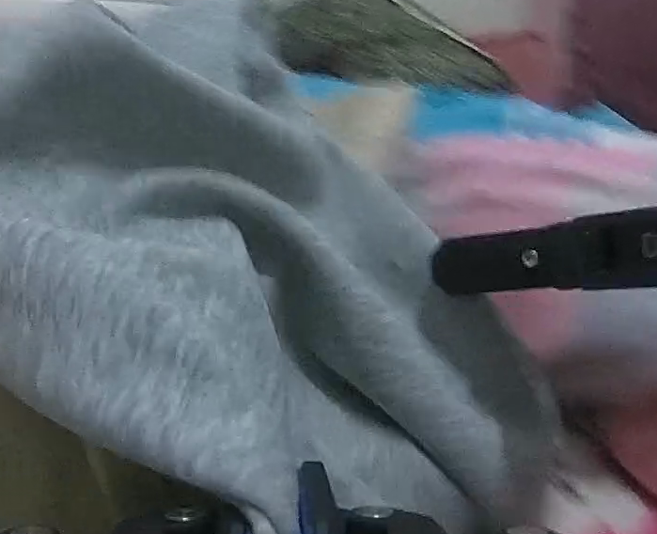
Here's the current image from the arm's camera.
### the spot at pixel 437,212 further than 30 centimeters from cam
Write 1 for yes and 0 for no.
1

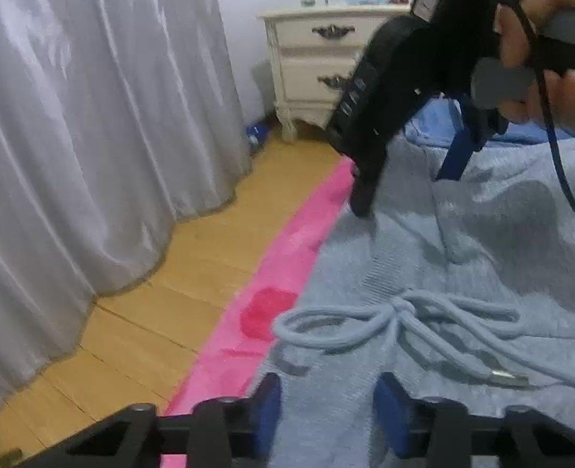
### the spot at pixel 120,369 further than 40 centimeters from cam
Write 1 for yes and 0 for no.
1

